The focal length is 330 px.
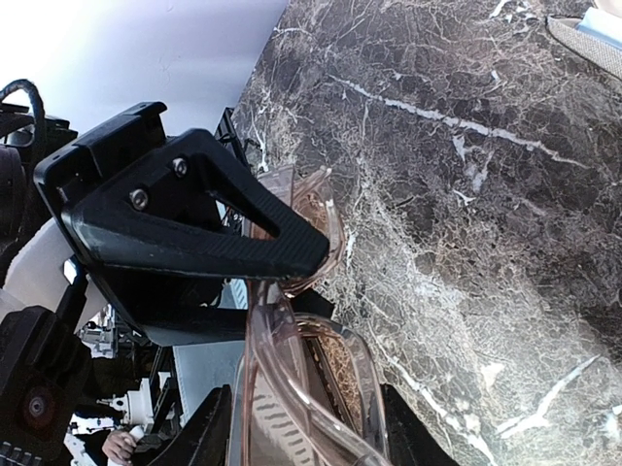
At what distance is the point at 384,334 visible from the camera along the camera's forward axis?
9.13 inches

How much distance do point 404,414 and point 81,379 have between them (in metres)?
0.111

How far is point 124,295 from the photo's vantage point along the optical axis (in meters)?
0.120

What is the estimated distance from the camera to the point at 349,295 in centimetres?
27.1

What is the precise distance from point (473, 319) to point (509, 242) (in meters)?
0.050

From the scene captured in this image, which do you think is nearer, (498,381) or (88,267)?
(88,267)

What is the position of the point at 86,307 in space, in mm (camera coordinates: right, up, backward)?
(-96, -33, -125)

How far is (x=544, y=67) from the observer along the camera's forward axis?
0.147 metres

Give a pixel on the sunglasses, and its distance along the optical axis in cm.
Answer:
(292, 387), 9.1 cm

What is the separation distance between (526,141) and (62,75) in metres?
0.701

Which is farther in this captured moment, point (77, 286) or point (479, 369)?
point (479, 369)

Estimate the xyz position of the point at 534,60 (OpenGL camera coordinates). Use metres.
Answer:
(0.144, 0.108, -0.153)

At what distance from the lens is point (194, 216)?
131 millimetres

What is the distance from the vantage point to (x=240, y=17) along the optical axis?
0.506m

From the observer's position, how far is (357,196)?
0.280 m

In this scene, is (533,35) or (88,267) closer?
(88,267)

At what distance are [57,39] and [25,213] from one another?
0.526 meters

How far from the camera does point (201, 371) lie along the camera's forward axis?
20.91 inches
